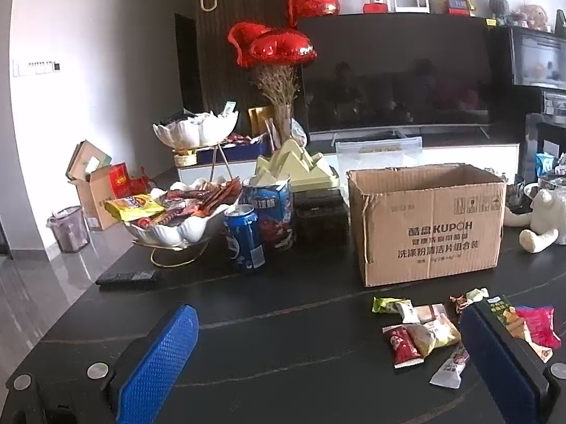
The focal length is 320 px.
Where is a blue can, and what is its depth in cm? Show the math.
Location: (242, 222)
Edge pixels: (227, 240), (259, 234)
Span in pixels = sqrt((259 - 227)^2 + (240 - 234)^2) = 33 px
True span: about 5.6 cm
Depth = focal length * true span / span in pixels = 320 * 5.6 / 33 = 54.3 cm
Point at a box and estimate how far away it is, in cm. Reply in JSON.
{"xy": [423, 222], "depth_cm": 43.8}
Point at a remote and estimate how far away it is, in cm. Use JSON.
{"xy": [109, 281], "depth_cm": 52.5}
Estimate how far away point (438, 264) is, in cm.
46.8
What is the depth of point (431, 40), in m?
1.612
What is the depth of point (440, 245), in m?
0.453
